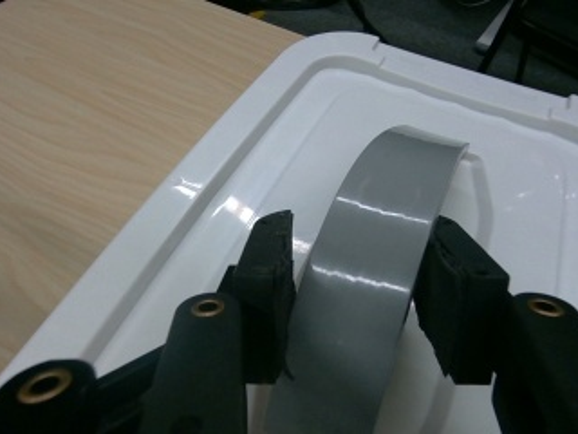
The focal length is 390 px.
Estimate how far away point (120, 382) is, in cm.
6.1
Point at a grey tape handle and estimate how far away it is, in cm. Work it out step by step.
Location: (353, 297)
Endpoints: (305, 269), (408, 302)
Apparent span = √((408 − 305)² + (302 − 269)²) = 108 px
True span ≈ 2.5 cm
Distance = focal length × true span / apparent span = 390 × 2.5 / 108 = 9.0 cm
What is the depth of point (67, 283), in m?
0.255
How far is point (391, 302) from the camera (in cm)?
8.8
